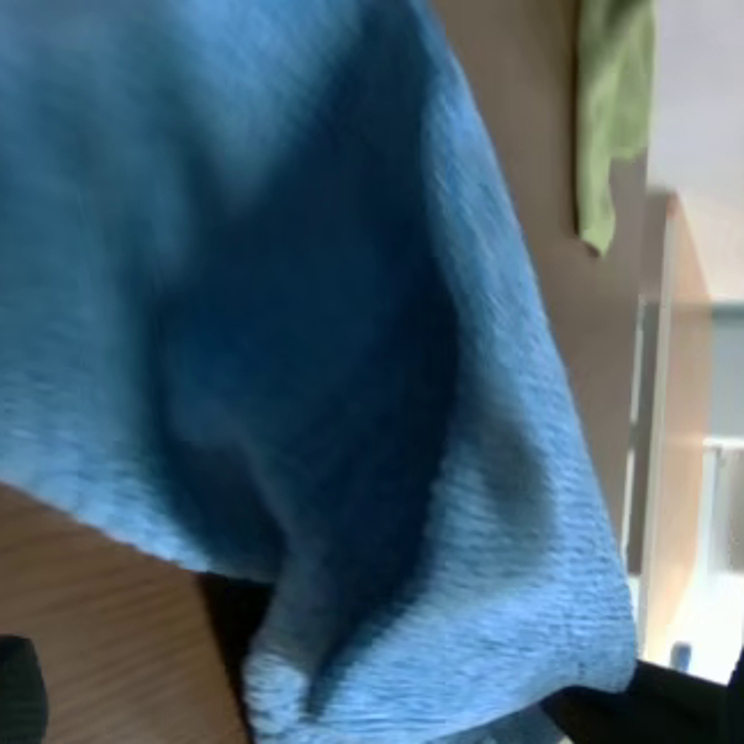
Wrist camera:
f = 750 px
To point the jaws dead-on at the cloth at (113,230), how much should they move horizontally and vertically in the end effector's frame (millimetres)?

52 millimetres to the left / 40 millimetres up

